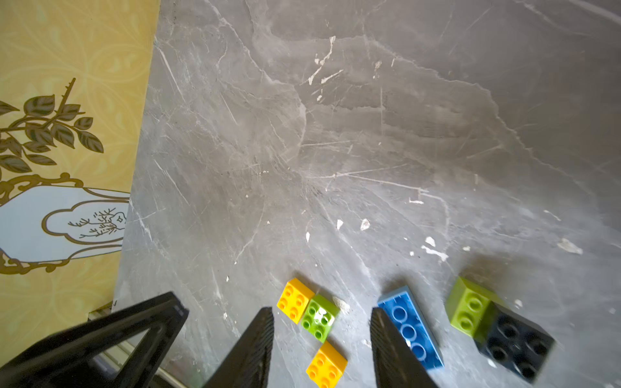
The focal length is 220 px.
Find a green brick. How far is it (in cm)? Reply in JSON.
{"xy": [322, 311], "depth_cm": 23.4}
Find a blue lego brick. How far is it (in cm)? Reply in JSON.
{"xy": [397, 302], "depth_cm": 20.9}
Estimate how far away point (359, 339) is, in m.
0.238
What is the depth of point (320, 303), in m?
0.240
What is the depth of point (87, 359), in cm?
8.7
